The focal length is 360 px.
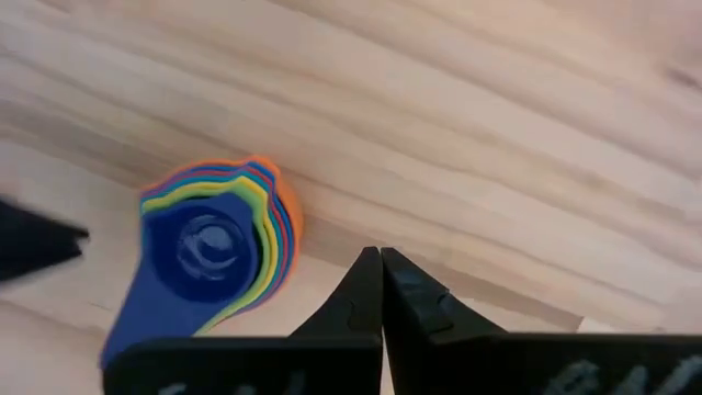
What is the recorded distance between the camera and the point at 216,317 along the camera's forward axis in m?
0.18

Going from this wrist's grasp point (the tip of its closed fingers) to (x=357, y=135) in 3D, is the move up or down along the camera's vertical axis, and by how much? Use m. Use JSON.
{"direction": "up", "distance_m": 0.061}

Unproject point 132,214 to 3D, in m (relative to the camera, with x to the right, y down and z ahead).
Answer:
(-0.148, 0.010, 0.242)

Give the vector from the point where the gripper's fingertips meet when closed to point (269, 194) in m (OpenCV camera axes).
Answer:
(-0.049, -0.021, 0.063)

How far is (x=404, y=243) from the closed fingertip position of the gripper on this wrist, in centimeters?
13.7

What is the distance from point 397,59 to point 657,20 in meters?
0.16

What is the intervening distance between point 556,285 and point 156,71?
0.30m

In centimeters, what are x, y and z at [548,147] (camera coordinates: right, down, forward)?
(13.2, -3.5, 23.3)

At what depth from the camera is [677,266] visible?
244 millimetres

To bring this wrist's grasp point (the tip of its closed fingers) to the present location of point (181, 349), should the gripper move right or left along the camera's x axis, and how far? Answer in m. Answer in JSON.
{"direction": "left", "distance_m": 0.027}

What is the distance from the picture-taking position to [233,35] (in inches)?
8.81

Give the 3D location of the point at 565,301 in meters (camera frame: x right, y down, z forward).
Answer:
(0.153, 0.071, 0.249)

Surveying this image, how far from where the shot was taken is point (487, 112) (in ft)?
0.75

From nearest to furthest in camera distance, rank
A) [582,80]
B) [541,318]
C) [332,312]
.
[332,312] → [582,80] → [541,318]

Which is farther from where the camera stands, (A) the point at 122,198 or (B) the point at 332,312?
(A) the point at 122,198

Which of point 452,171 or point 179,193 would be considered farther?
point 452,171

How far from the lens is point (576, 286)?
247 mm

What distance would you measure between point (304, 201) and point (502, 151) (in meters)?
0.14

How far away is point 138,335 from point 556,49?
0.29 m

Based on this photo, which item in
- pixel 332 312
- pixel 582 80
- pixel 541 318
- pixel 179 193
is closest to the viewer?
pixel 332 312

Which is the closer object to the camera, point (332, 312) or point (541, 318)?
point (332, 312)

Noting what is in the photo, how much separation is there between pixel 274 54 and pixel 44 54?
149 mm

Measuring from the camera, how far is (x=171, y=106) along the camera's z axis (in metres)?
0.23

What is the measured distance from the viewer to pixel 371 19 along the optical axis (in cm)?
22.2

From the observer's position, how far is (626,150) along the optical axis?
0.23m

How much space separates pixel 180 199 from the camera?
0.17m

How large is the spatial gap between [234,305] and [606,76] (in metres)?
0.26
